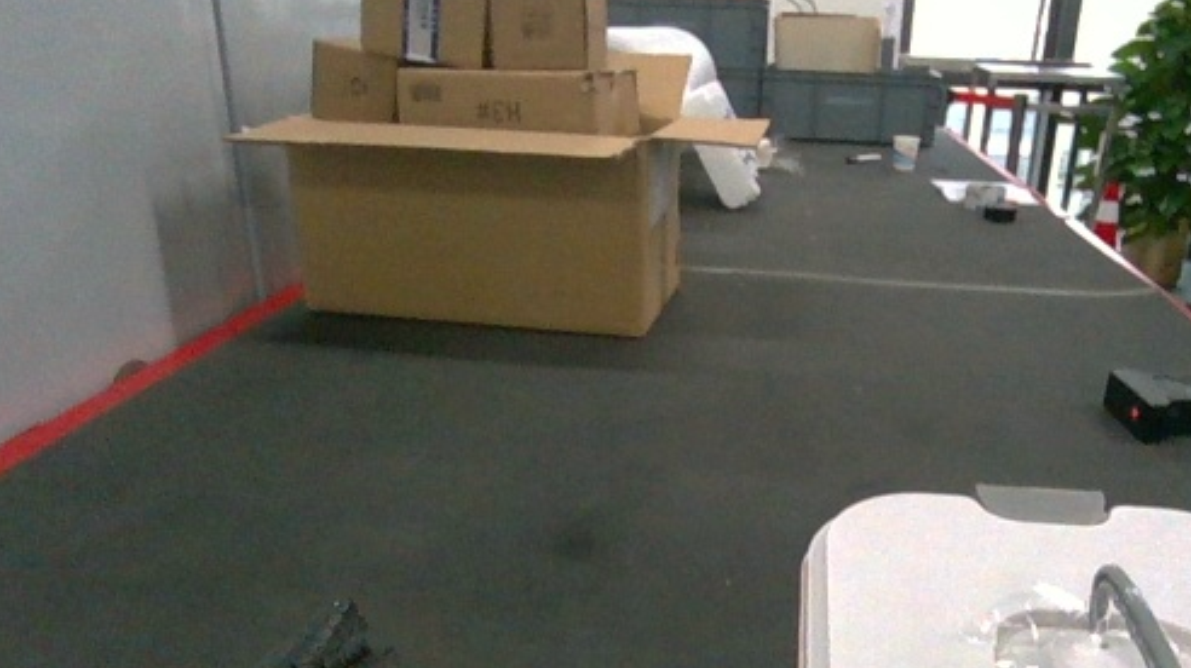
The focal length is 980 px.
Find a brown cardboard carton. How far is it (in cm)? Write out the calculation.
Pixel: (352, 78)
Edge pixels: (314, 78), (396, 82)
Apparent size = √((396 - 314)² + (82 - 78)²) = 82 px
Actual size ≈ 10.7 cm
Distance from the camera = focal length · actual size / apparent size = 980 · 10.7 / 82 = 127.9 cm
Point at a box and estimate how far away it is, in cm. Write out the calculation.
Pixel: (545, 25)
Edge pixels: (490, 27), (606, 27)
Apparent size = 606 - 490 = 116 px
Actual size ≈ 14.0 cm
Distance from the camera = focal length · actual size / apparent size = 980 · 14.0 / 116 = 118.3 cm
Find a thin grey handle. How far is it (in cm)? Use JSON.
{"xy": [1109, 591], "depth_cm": 37.7}
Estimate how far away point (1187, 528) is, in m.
0.477
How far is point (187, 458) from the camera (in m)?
0.889
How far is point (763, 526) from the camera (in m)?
0.811
